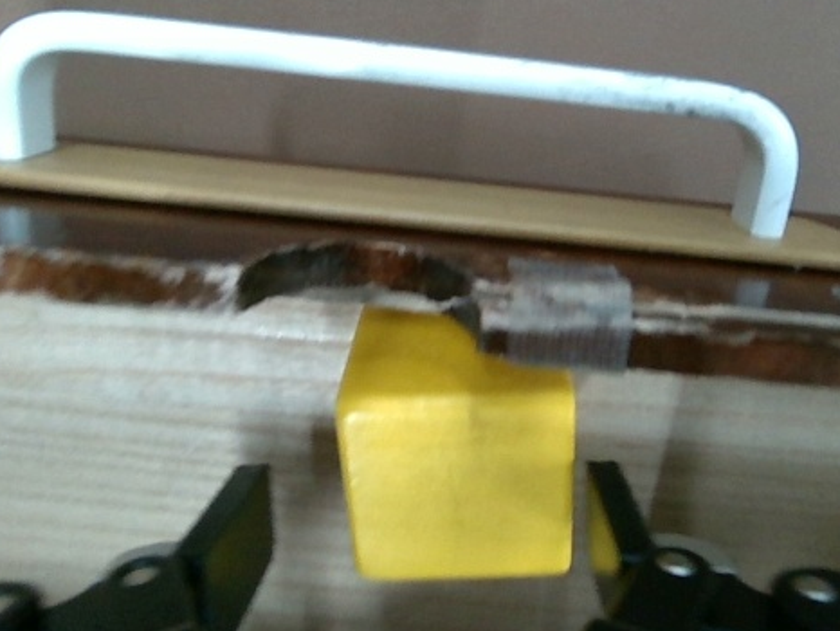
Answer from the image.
<question>how far r the fingers from the handle at x=401, y=71
Round it.</question>
<answer>0.10 metres</answer>
<question>how should u move the fingers to reach the block at x=458, y=455 (side, height, depth)
Round it.</question>
<answer>right 0.01 metres / up 0.02 metres / back 0.02 metres</answer>
